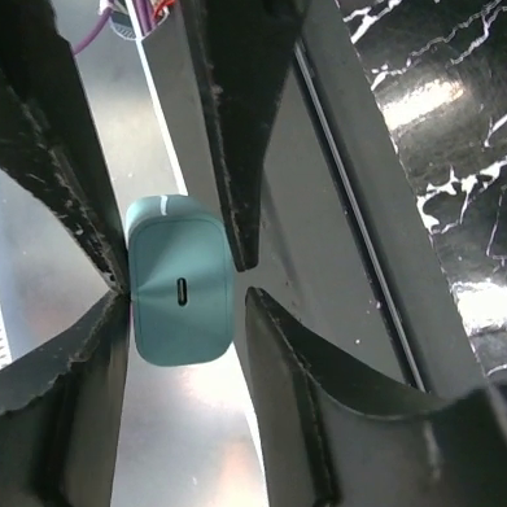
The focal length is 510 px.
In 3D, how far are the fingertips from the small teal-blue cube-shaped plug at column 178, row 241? 0.9 inches
